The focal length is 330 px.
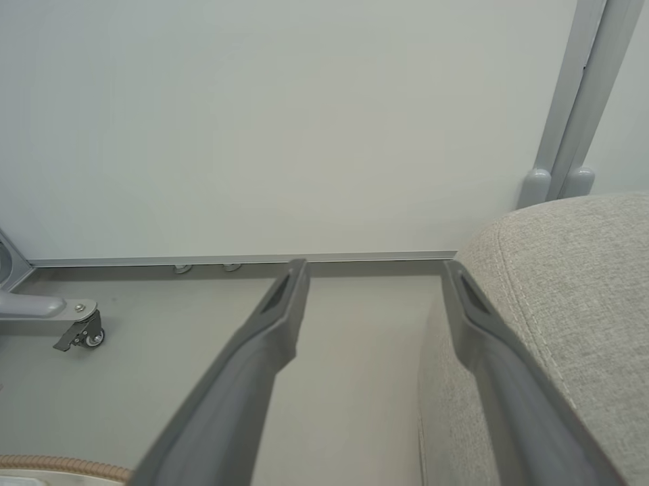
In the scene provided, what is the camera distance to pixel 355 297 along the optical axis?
619 millimetres

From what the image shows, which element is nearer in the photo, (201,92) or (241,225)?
(201,92)

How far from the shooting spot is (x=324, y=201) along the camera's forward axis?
0.539 metres

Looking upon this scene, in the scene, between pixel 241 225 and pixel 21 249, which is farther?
pixel 21 249

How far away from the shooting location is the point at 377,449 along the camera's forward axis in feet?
1.367

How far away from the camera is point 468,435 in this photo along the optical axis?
0.558ft

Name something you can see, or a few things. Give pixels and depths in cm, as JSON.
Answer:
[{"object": "grey caster leg", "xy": [76, 325], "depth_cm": 58.7}, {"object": "seat", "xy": [639, 310], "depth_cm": 13.7}]

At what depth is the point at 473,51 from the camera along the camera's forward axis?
381 mm

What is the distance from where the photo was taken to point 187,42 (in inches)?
16.47

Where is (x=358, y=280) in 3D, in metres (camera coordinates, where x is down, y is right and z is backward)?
(0.074, 0.068, -0.653)

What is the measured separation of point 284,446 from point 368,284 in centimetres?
30.7

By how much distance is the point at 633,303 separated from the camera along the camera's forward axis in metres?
0.141

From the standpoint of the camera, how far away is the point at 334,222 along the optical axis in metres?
0.562

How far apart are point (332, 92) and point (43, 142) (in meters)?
0.445

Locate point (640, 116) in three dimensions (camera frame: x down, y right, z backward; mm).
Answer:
(-174, 429, -392)

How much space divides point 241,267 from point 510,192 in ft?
1.776

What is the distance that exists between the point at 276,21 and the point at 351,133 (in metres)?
0.161

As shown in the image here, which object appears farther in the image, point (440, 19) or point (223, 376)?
point (440, 19)
